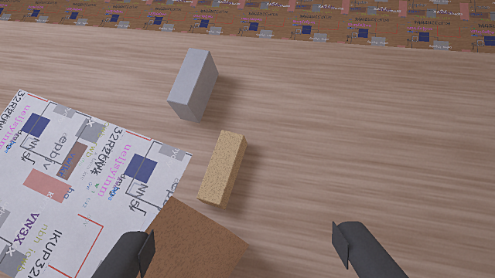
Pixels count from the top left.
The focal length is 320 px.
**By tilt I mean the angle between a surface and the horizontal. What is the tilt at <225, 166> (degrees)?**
0

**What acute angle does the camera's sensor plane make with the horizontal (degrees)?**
24

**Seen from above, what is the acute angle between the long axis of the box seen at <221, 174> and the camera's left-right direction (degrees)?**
72

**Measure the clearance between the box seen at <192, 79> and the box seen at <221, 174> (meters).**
0.042

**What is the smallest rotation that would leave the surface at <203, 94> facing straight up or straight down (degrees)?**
90

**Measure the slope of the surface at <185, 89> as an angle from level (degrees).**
0

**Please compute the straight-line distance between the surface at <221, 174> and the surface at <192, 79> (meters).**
0.117

